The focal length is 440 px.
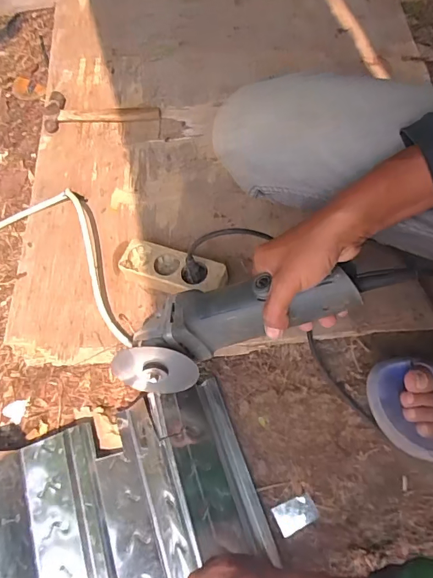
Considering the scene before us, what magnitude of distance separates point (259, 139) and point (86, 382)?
399mm

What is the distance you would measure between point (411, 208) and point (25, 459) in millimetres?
527

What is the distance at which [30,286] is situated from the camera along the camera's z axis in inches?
26.91

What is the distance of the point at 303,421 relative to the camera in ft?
1.863

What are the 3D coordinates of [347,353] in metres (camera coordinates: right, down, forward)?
(0.174, 0.083, 0.596)

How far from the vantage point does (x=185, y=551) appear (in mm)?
501

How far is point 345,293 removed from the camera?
0.433 metres

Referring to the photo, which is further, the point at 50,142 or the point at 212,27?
the point at 212,27

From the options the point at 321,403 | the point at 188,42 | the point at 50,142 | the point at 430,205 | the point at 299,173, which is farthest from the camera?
the point at 188,42

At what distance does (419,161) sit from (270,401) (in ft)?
1.121

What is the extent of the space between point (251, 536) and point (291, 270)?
12.06 inches

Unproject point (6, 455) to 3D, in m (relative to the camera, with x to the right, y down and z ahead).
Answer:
(-0.255, 0.200, 0.548)

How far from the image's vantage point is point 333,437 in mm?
556

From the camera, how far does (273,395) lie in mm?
586

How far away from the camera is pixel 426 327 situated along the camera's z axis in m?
0.599

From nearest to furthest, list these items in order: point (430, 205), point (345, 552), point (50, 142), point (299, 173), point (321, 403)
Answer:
1. point (430, 205)
2. point (299, 173)
3. point (345, 552)
4. point (321, 403)
5. point (50, 142)

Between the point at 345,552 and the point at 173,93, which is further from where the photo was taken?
the point at 173,93

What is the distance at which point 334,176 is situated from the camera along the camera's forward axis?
0.448 meters

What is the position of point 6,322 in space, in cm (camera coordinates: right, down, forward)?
(-31.1, 4.7, 65.4)

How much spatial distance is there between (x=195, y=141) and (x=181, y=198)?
145 mm

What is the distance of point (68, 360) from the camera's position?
0.624 meters

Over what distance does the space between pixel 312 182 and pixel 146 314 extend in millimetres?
321

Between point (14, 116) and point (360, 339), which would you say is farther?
point (14, 116)
